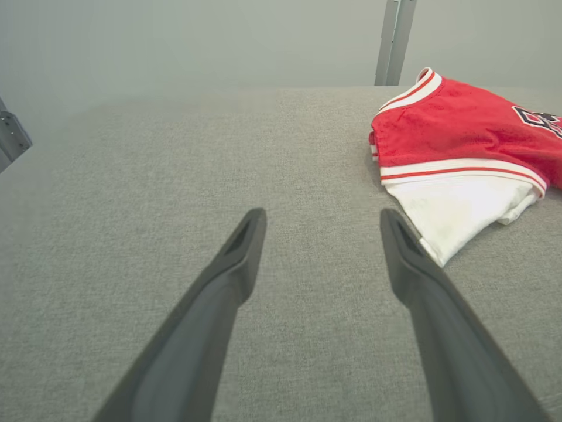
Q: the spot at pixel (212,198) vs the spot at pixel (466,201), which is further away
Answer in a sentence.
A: It's the spot at pixel (212,198).
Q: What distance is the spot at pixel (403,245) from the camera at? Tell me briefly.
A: Somewhere near 8.1 cm.
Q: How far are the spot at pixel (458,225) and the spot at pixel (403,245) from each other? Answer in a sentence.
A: I'd say 15.4 cm.
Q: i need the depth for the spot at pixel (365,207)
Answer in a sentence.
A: It's about 24.1 cm away.
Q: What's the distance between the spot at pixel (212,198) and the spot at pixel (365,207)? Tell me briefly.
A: Around 13.3 cm, point to point.
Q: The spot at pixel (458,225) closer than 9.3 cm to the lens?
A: No.
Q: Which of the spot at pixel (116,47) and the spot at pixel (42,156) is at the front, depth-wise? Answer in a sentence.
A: The spot at pixel (42,156) is nearer the lens.
